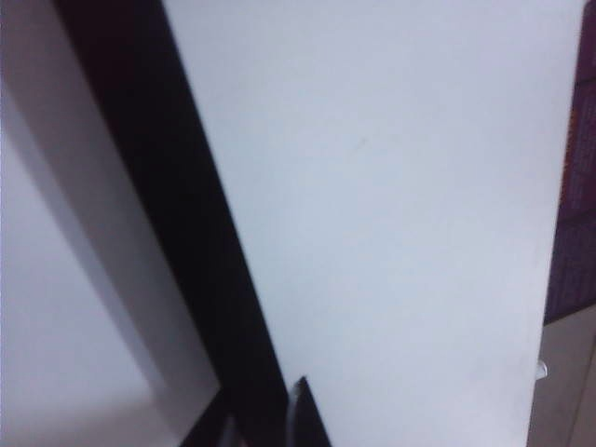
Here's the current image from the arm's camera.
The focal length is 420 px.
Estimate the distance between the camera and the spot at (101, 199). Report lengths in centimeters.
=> Roughly 8.1 centimeters.
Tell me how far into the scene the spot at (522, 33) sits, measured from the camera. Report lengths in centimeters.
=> That's 9.1 centimeters.
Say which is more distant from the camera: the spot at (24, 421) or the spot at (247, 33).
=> The spot at (24, 421) is further.
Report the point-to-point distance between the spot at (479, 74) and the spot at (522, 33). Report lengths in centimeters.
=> It comes to 1.2 centimeters.
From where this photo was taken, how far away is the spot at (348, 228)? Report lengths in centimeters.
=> Depth: 9.8 centimeters.
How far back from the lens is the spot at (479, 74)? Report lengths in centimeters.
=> 9.2 centimeters.
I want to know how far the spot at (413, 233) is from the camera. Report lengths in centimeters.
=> 10.5 centimeters.
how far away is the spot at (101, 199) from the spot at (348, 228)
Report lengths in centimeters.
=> The distance is about 5.2 centimeters.
